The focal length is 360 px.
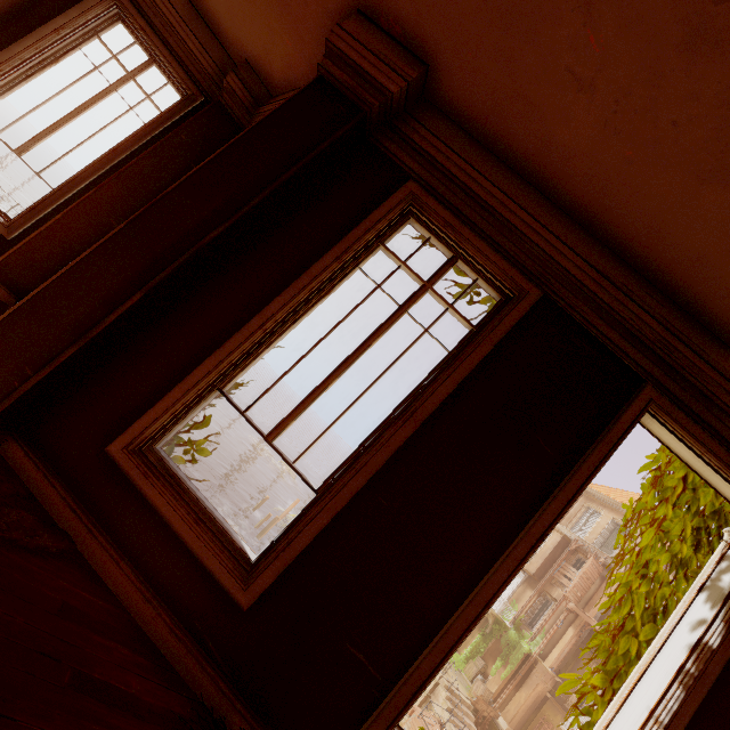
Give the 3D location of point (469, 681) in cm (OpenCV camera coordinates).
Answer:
(706, 2141, 2469)

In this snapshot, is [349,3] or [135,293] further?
[349,3]

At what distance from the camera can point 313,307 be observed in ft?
8.82

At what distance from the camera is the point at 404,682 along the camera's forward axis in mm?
2076

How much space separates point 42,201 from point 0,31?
1691 mm

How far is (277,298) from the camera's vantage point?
254 cm

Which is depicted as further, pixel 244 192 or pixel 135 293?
pixel 244 192

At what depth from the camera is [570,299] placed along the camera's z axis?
2621mm

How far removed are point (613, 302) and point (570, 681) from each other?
2892mm

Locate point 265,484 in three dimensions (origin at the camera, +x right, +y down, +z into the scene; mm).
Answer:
(-15800, 18869, 57781)

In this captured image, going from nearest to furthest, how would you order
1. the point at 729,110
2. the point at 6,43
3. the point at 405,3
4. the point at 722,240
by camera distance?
the point at 729,110
the point at 722,240
the point at 405,3
the point at 6,43

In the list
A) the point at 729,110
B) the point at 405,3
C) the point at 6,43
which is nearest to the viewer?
the point at 729,110

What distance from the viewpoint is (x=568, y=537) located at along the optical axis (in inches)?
1105

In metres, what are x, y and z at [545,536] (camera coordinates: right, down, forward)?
(1.12, 1.06, 2.26)

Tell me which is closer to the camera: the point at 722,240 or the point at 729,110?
the point at 729,110

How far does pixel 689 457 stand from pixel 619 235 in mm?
1622

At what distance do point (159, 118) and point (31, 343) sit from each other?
365cm

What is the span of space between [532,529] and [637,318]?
1.61 m

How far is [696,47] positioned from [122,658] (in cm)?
396

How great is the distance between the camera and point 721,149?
1.80 meters

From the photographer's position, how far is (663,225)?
2.25 m

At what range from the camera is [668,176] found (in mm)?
2037

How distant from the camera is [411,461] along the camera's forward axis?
93.9 inches
